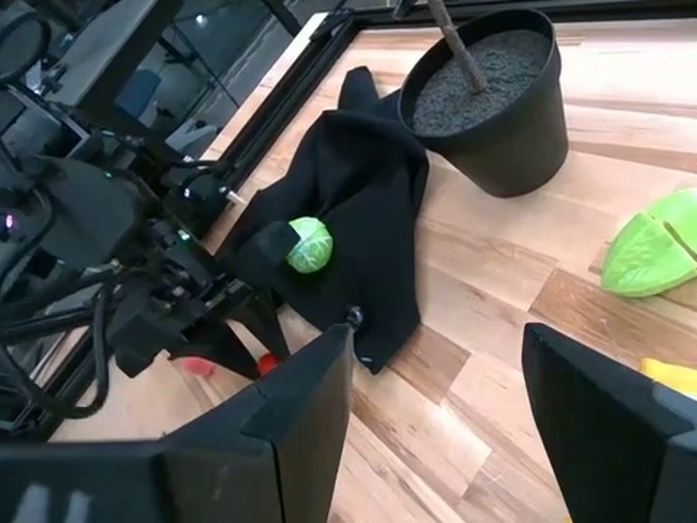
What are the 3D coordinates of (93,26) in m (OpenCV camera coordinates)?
(-0.704, -0.654, 1.386)

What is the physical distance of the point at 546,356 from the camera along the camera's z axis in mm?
87

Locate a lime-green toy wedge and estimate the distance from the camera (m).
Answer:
(671, 243), 0.240 m

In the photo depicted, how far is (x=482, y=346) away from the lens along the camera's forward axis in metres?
0.324

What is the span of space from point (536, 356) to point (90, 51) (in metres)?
1.404

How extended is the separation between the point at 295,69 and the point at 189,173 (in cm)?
22.3

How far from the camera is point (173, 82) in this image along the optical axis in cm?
361.0

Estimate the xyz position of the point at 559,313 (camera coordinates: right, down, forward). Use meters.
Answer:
(0.141, 0.034, 0.300)

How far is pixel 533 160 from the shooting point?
13.04 inches

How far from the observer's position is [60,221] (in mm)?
312

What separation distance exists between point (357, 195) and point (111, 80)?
0.829 metres

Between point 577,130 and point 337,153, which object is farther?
point 337,153

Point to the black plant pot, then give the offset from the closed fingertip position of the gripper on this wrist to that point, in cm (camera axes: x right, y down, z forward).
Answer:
(490,96), offset (7.8, -13.5, 21.5)

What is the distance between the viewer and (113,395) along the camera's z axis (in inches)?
23.74

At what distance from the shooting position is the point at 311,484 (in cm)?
7.5

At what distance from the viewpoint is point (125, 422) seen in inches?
21.94

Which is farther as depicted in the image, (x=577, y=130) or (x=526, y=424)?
(x=577, y=130)

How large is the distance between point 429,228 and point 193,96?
12.088 feet

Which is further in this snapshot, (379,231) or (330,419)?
(379,231)
